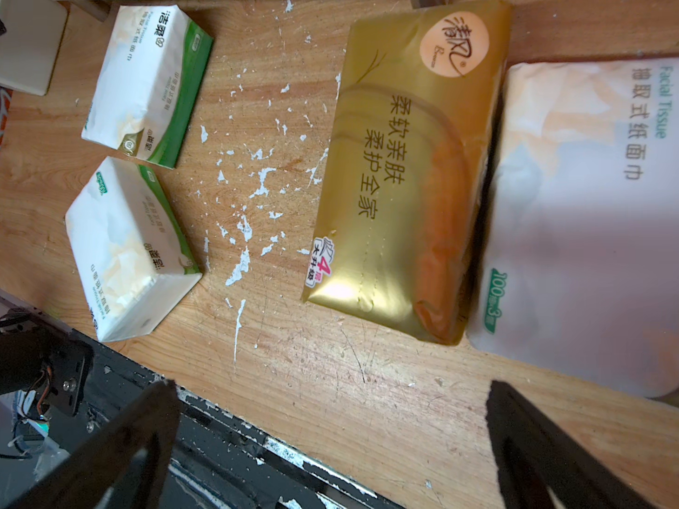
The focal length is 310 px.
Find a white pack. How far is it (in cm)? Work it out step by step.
Pixel: (623, 216)
Edges: (597, 383), (634, 59)
Size in pixels = √((634 − 597)² + (383 − 59)²) = 326 px
Physical size ≈ 13.0 cm
Depth = focal length × physical size / size in pixels = 310 × 13.0 / 326 = 12.4 cm
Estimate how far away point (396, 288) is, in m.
0.144
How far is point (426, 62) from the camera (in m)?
0.153
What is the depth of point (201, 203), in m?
0.312
